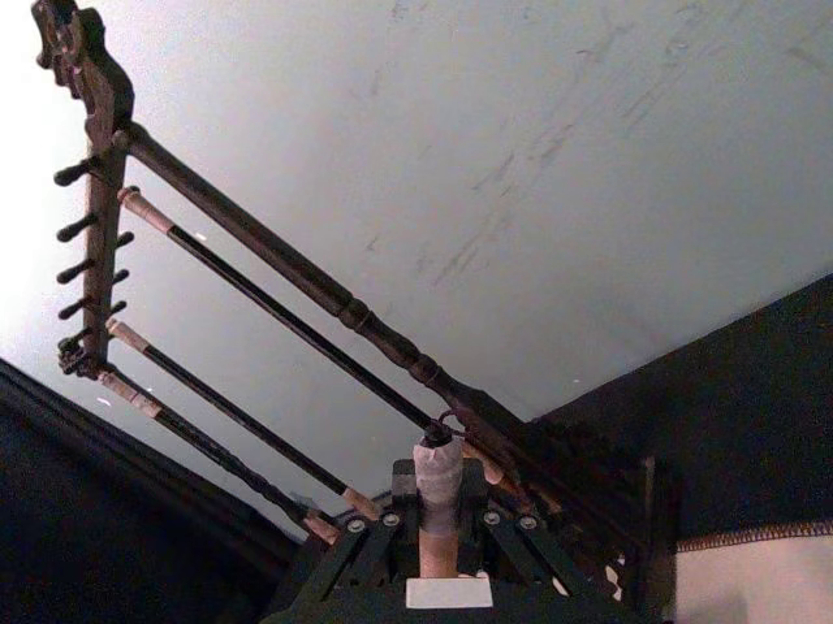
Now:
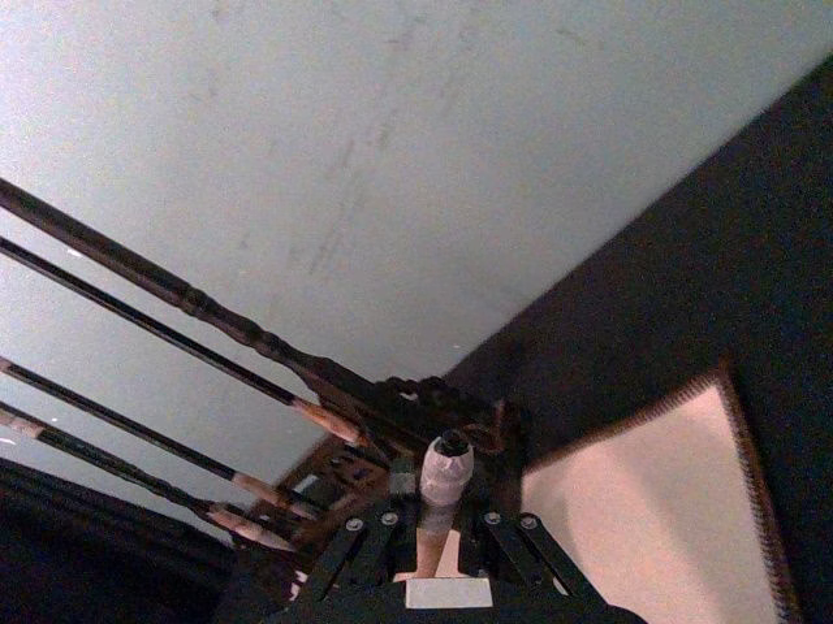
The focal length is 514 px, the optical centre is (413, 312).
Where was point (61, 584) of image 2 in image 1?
[135, 543]
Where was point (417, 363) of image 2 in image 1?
[530, 392]
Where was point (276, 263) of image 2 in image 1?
[400, 269]
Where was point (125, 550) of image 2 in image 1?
[193, 521]
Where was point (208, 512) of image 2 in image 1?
[305, 518]
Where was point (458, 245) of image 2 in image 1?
[606, 275]
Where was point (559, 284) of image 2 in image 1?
[717, 332]
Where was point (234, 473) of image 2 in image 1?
[346, 488]
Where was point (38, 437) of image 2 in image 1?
[155, 417]
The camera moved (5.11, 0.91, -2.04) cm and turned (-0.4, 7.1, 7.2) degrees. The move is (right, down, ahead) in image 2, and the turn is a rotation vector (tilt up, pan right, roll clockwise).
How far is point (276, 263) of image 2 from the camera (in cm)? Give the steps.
In image 1: (400, 269)
Lens distortion: small
Without the rotation = (400, 269) rotated by (0.4, -7.1, -7.2) degrees = (330, 271)
Shift in x = 330 - 276 = 54 px
Pixels from centre = 330 - 413 = -83 px
Depth = (focal length * move right - pixels from centre * move ahead) / shift = (514 * 5.11 - (-83) * (-2.04)) / 54 = (2626.54 - 169.32) / 54 = 2457.22 / 54 = 45.5 cm
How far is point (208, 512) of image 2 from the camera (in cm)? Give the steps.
In image 1: (305, 518)
Lens distortion: small
Without the rotation = (305, 518) rotated by (0.4, -7.1, -7.2) degrees = (265, 537)
Shift in x = 265 - 208 = 57 px
Pixels from centre = 265 - 413 = -148 px
Depth = (focal length * move right - pixels from centre * move ahead) / shift = (514 * 5.11 - (-148) * (-2.04)) / 57 = (2626.54 - 301.92) / 57 = 2324.62 / 57 = 40.8 cm
